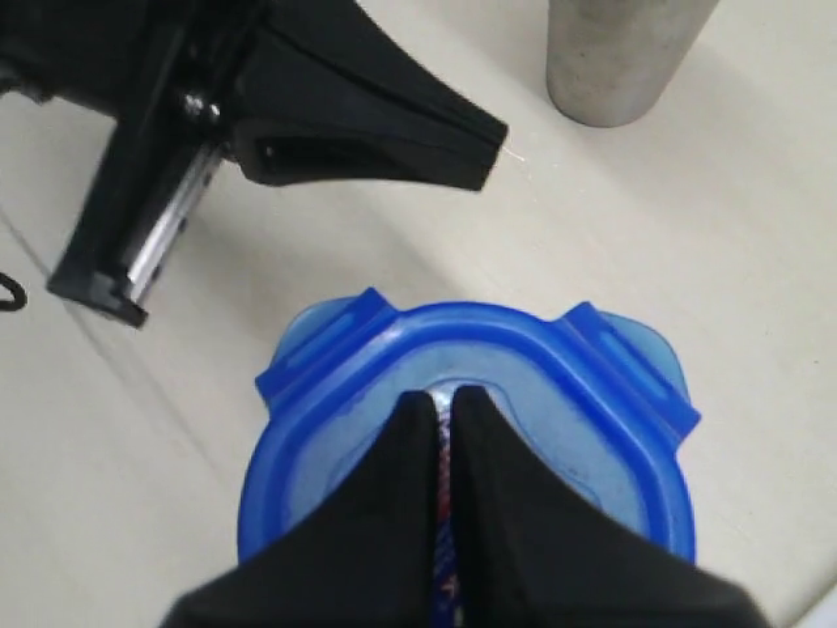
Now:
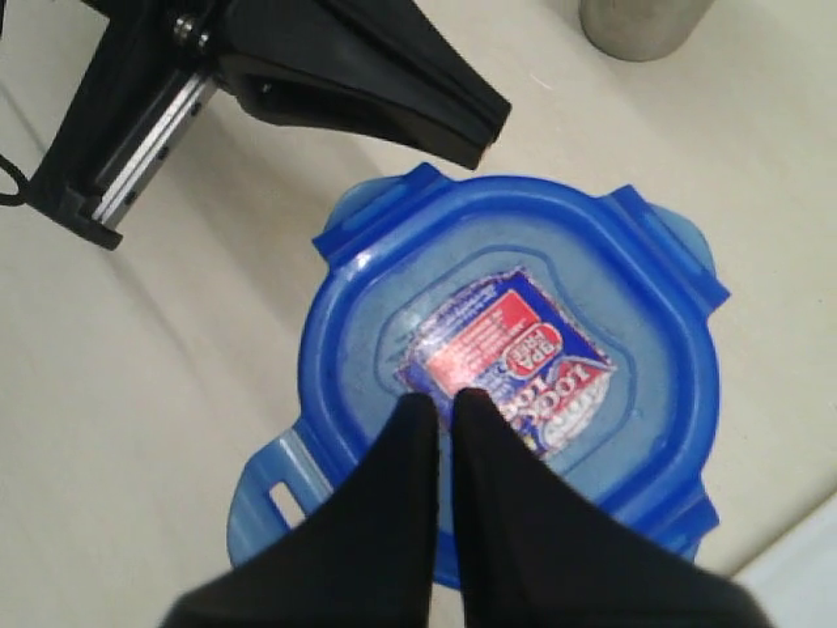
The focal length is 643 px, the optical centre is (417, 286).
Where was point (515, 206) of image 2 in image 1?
[465, 334]
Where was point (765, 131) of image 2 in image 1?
[743, 190]
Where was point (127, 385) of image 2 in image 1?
[103, 491]
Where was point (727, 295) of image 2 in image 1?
[699, 417]
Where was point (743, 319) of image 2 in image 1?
[736, 387]
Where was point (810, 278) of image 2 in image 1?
[802, 339]
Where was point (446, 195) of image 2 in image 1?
[392, 327]
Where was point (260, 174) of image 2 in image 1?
[235, 262]
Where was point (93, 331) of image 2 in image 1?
[68, 435]
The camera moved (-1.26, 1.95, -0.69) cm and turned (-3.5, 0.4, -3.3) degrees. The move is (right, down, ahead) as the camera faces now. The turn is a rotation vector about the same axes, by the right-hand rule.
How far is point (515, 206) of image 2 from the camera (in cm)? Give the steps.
Same point in image 1: (465, 334)
Lens distortion: small
With the camera's turn undone = (465, 334) rotated by (3.5, -0.4, 3.3) degrees = (459, 297)
Disparity in y = 297 − 206 = 91 px
Pixels from centre = 297 − 286 = 11 px
Depth = (focal length × move down − pixels from centre × move ahead) ÷ disparity = (643 × 1.95 − 11 × (-0.69)) ÷ 91 = (1253.85 − (-7.59)) ÷ 91 = 1261.44 ÷ 91 = 13.9 cm
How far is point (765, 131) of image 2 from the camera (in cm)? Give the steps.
Same point in image 1: (743, 190)
Lens distortion: small
With the camera's turn undone = (743, 190) rotated by (3.5, -0.4, 3.3) degrees = (747, 169)
Disparity in y = 169 − 131 = 38 px
Pixels from centre = 169 − 286 = -117 px
Depth = (focal length × move down − pixels from centre × move ahead) ÷ disparity = (643 × 1.95 − (-117) × (-0.69)) ÷ 38 = (1253.85 − 80.73) ÷ 38 = 1173.12 ÷ 38 = 30.9 cm
